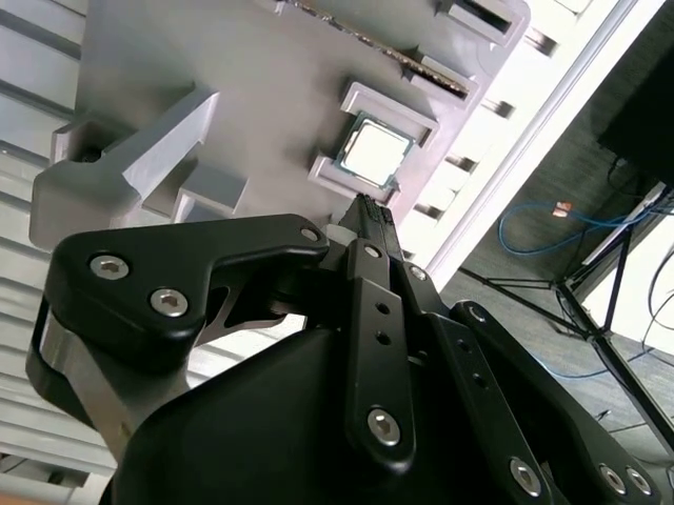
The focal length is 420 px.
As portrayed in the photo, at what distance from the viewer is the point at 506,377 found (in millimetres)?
101

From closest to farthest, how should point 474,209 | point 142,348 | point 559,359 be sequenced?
point 142,348, point 474,209, point 559,359

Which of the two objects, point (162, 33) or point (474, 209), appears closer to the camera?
point (162, 33)

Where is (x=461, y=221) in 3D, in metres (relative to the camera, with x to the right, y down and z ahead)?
(0.090, -0.021, 0.300)

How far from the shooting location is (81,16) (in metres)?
0.228

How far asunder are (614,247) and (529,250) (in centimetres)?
24.3

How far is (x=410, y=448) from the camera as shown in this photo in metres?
0.063

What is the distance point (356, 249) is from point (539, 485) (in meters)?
0.070

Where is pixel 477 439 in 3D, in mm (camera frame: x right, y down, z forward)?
(24, 32, 70)

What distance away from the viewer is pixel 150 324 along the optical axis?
0.218 feet

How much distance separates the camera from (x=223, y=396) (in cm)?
6.4

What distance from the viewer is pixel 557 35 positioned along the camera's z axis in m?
0.234

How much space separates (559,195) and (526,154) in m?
1.101

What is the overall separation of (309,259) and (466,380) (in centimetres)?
4.8

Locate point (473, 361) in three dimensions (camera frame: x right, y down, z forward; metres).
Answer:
(0.030, 0.024, 0.090)

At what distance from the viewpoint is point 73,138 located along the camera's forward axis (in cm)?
23.1

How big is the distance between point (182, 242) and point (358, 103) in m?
0.176

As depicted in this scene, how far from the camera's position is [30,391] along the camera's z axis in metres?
0.400

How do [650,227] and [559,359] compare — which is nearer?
[650,227]

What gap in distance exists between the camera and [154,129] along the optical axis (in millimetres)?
178

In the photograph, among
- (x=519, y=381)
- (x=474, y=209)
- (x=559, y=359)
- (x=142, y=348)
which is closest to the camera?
(x=142, y=348)

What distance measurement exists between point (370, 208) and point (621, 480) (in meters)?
0.109

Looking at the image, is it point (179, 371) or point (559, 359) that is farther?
point (559, 359)
